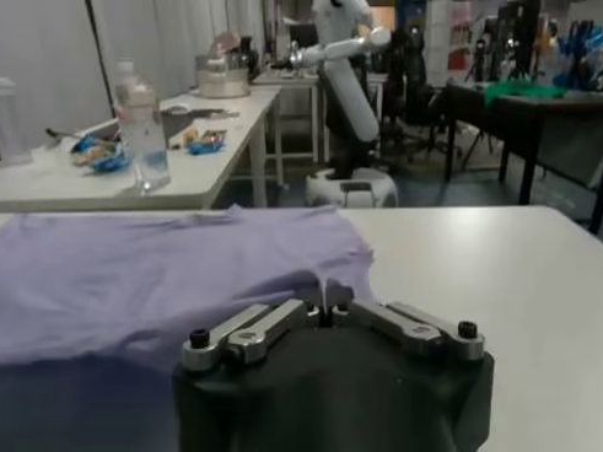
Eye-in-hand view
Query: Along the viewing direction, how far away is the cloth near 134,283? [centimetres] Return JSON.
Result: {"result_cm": 50.0}
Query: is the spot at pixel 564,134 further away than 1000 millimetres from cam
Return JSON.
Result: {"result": true}
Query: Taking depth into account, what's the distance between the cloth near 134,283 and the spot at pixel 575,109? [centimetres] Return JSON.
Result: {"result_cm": 223.0}
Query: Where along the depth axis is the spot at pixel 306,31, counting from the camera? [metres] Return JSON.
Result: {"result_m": 4.327}
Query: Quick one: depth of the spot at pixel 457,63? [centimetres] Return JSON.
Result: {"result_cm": 491.6}
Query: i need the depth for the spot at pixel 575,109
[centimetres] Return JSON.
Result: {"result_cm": 193.7}
